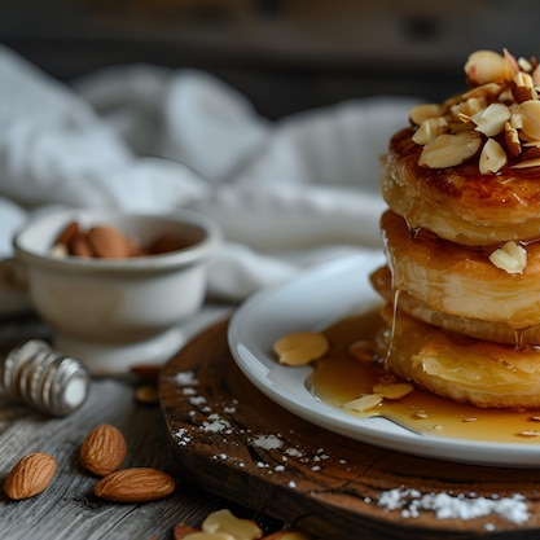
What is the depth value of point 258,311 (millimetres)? Approx. 491 mm.
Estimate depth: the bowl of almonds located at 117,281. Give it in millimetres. Approx. 492 mm.
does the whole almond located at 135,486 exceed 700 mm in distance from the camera Nope.
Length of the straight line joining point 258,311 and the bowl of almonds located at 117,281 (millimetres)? Approx. 48 mm.
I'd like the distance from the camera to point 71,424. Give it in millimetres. Approx. 459 mm.
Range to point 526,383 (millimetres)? Approx. 419 mm.
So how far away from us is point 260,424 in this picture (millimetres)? Approx. 425 mm.
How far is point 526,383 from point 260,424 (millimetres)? Approx. 77 mm.
